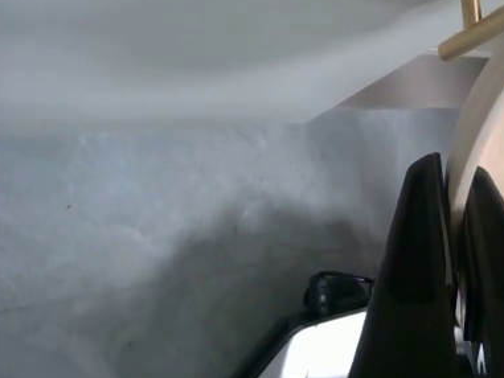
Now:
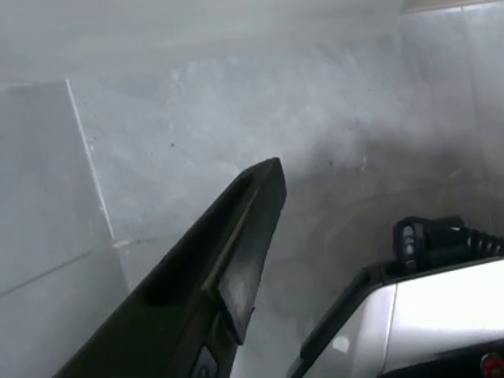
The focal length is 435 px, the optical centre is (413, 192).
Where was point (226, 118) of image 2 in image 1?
[134, 183]
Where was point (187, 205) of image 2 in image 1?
[76, 268]
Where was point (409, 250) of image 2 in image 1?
[322, 298]
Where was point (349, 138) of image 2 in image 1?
[254, 206]
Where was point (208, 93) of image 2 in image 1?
[117, 158]
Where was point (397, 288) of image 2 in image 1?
[316, 330]
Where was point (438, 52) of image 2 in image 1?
[335, 139]
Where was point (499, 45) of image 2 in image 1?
[382, 138]
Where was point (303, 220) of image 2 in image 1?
[203, 282]
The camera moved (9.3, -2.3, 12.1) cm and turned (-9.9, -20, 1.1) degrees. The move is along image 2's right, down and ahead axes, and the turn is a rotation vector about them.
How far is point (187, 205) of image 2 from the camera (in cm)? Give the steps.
Match in image 1: (76, 268)
Lens distortion: small
With the camera's turn undone = (76, 268) rotated by (9.9, 20, -1.1) degrees = (277, 189)
Disparity in x = 277 - 187 = 90 px
Pixels from centre = 277 - 413 = -136 px
Depth = (focal length * move right - pixels from centre * move ahead) / disparity = (435 * 9.3 - (-136) * 12.1) / 90 = (4045.5 - (-1645.6)) / 90 = 5691.1 / 90 = 63.2 cm
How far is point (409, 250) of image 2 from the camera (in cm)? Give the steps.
Match in image 1: (322, 298)
Lens distortion: small
With the camera's turn undone = (322, 298) rotated by (9.9, 20, -1.1) degrees = (478, 220)
Disparity in x = 478 - 409 = 69 px
Pixels from centre = 478 - 413 = 65 px
Depth = (focal length * move right - pixels from centre * move ahead) / disparity = (435 * 9.3 - 65 * 12.1) / 69 = (4045.5 - 786.5) / 69 = 3259 / 69 = 47.2 cm
